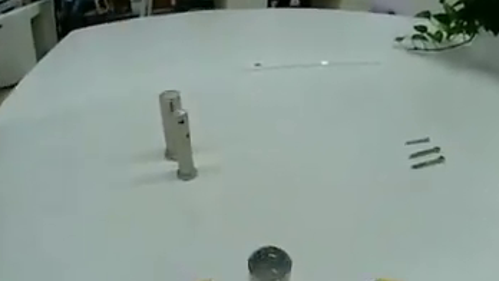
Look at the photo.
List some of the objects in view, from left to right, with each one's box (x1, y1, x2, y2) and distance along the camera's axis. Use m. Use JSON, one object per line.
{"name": "silver metal cylinder", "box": [159, 90, 182, 161], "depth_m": 0.249}
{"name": "silver metal cylinder", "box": [171, 109, 196, 181], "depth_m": 0.243}

